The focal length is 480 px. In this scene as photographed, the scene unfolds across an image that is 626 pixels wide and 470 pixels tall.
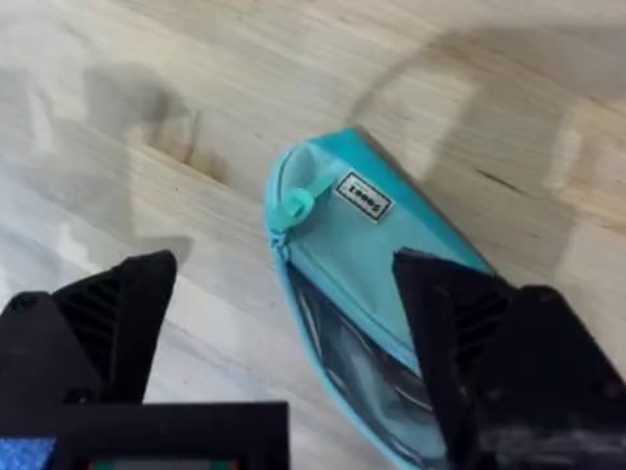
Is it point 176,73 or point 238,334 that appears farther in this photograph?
point 238,334

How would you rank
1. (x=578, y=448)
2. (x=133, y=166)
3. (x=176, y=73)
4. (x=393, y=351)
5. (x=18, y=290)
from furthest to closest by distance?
(x=18, y=290) → (x=133, y=166) → (x=176, y=73) → (x=393, y=351) → (x=578, y=448)

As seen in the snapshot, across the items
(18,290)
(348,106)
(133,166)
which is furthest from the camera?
(18,290)

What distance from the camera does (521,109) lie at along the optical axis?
305 mm

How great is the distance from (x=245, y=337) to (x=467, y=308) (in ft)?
0.986

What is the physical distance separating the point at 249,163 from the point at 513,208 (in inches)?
7.34

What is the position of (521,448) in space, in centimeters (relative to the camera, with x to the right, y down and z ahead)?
(3.7, 3.9, 8.9)

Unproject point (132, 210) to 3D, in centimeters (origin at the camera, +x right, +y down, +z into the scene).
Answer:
(-15.4, -2.1, 39.8)

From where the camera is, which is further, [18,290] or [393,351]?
[18,290]

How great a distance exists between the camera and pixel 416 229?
0.977 ft

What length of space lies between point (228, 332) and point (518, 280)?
0.747ft

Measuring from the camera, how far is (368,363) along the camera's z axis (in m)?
0.284

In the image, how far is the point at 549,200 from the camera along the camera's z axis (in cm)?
31.5

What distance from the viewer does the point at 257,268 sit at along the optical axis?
1.250 feet

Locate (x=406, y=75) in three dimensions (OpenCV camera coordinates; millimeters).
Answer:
(61, -105, 317)

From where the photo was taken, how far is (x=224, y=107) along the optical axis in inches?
13.92

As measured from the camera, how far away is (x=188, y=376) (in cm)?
42.7

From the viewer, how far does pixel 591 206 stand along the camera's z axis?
0.310m

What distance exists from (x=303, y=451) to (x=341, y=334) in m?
0.193

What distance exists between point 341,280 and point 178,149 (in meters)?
0.185

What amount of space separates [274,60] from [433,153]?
12.8 cm

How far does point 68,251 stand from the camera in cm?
42.7

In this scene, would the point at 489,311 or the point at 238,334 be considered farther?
the point at 238,334
